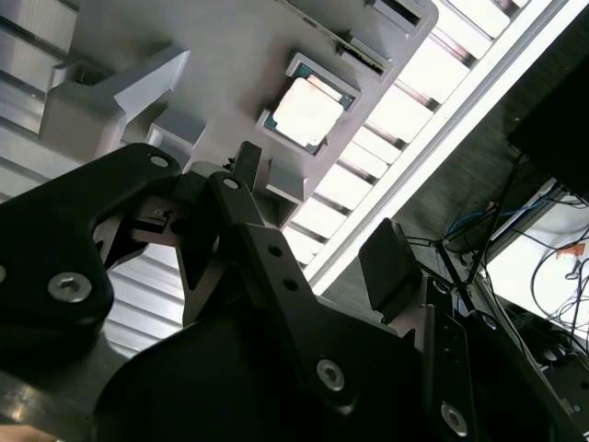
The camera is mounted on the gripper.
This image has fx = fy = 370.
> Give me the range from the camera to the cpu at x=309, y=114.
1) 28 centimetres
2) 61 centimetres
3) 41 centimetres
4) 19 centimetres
1
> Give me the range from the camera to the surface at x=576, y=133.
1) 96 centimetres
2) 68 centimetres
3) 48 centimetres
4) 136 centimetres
1
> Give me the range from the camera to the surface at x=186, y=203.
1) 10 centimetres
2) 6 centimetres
1
